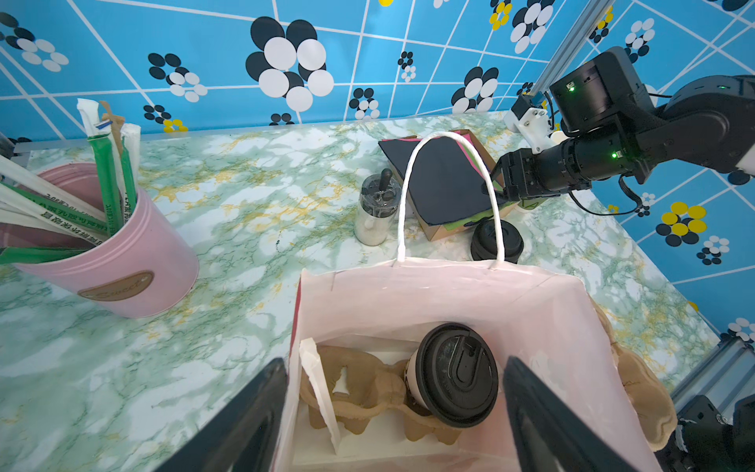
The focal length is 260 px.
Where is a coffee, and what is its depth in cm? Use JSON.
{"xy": [457, 374], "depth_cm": 25.9}
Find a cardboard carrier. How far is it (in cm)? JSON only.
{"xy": [355, 384], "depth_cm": 34.0}
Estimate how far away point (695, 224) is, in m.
0.589
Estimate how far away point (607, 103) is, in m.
0.285
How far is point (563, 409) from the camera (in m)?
0.070
